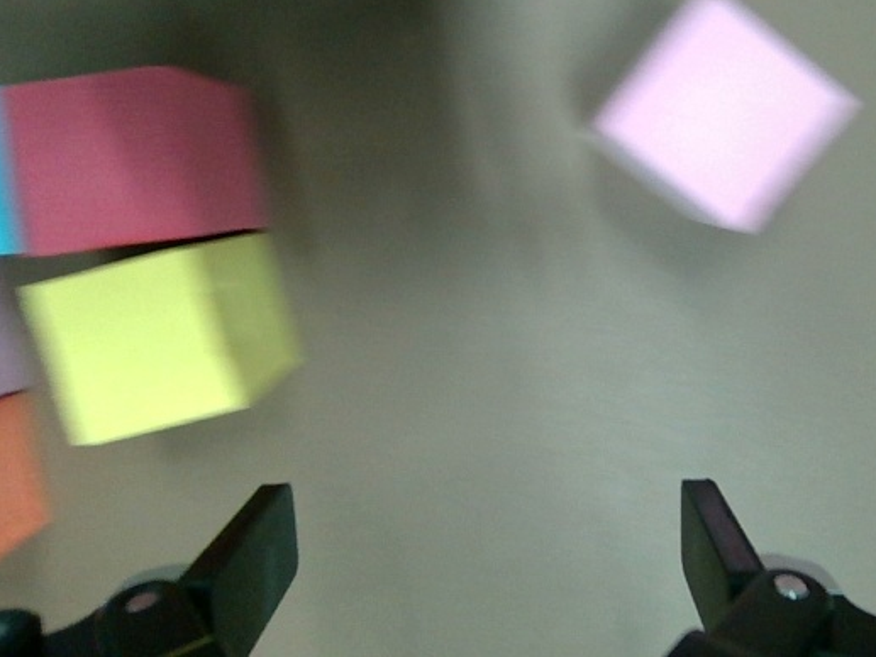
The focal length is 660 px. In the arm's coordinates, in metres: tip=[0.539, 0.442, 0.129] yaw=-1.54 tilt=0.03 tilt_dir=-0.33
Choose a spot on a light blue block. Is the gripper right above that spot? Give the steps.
Light blue block: pixel (4, 232)
Spot straight below the gripper: (502, 359)
Offset right in the picture ~ -0.172 m
Offset up in the picture ~ 0.063 m
Picture right, in the arm's axes = (cos(yaw), sin(yaw)) = (cos(-1.54), sin(-1.54)) = (0.031, -1.000)
Picture up, in the arm's axes = (-sin(yaw), cos(yaw)) = (1.000, 0.031)
Move = offset right * picture right + offset up * picture up = -0.172 * (0.031, -1.000) + 0.063 * (1.000, 0.031) = (0.058, 0.174) m
Target = tip + move = (0.539, 0.442) + (0.058, 0.174) = (0.597, 0.616) m
Length of the move = sqrt(0.058**2 + 0.174**2) = 0.183 m
Lined up (within 0.02 m)? 0.183 >= 0.02, so no
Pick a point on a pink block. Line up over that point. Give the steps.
Pink block: pixel (139, 156)
Spot straight below the gripper: (502, 359)
Offset right in the picture ~ -0.122 m
Offset up in the picture ~ 0.089 m
Picture right, in the arm's axes = (cos(yaw), sin(yaw)) = (cos(-1.54), sin(-1.54)) = (0.031, -1.000)
Picture up, in the arm's axes = (-sin(yaw), cos(yaw)) = (1.000, 0.031)
Move = offset right * picture right + offset up * picture up = -0.122 * (0.031, -1.000) + 0.089 * (1.000, 0.031) = (0.085, 0.125) m
Target = tip + move = (0.539, 0.442) + (0.085, 0.125) = (0.624, 0.567) m
Length of the move = sqrt(0.085**2 + 0.125**2) = 0.151 m
Lined up before the move (within 0.02 m)? 0.151 >= 0.02, so no
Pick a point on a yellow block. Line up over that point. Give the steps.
Yellow block: pixel (165, 339)
Spot straight below the gripper: (502, 359)
Offset right in the picture ~ -0.116 m
Offset up in the picture ~ 0.026 m
Picture right, in the arm's axes = (cos(yaw), sin(yaw)) = (cos(-1.54), sin(-1.54)) = (0.031, -1.000)
Picture up, in the arm's axes = (-sin(yaw), cos(yaw)) = (1.000, 0.031)
Move = offset right * picture right + offset up * picture up = -0.116 * (0.031, -1.000) + 0.026 * (1.000, 0.031) = (0.022, 0.117) m
Target = tip + move = (0.539, 0.442) + (0.022, 0.117) = (0.561, 0.559) m
Length of the move = sqrt(0.022**2 + 0.117**2) = 0.119 m
Lined up before the move (within 0.02 m)? 0.119 >= 0.02, so no
